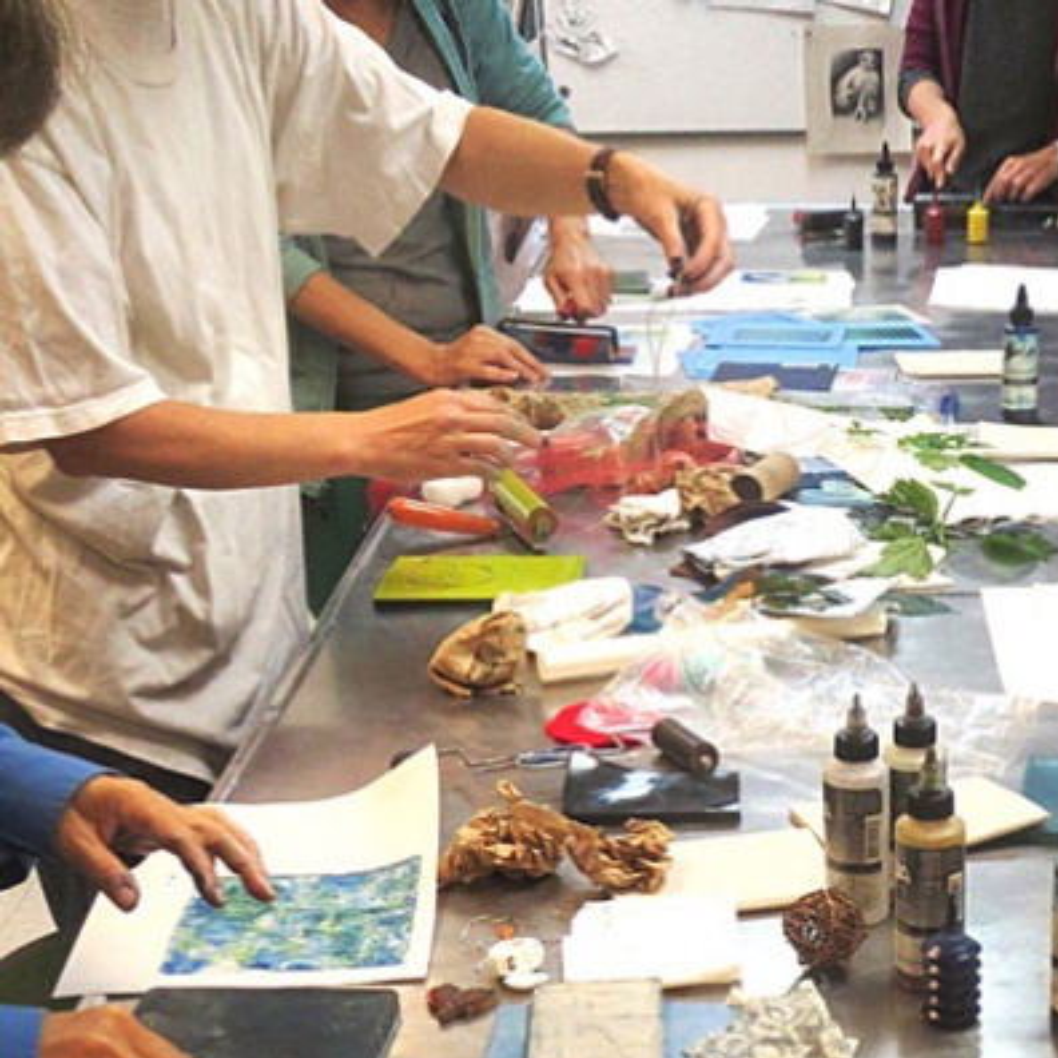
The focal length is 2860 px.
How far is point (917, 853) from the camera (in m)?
2.035
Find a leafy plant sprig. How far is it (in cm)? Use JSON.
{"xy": [936, 506], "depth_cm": 295.7}
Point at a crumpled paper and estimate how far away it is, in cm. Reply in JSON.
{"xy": [549, 842], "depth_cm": 222.6}
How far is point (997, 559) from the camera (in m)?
2.877
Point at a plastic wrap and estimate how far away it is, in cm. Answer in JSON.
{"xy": [789, 690], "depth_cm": 255.3}
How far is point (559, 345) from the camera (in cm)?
369.9
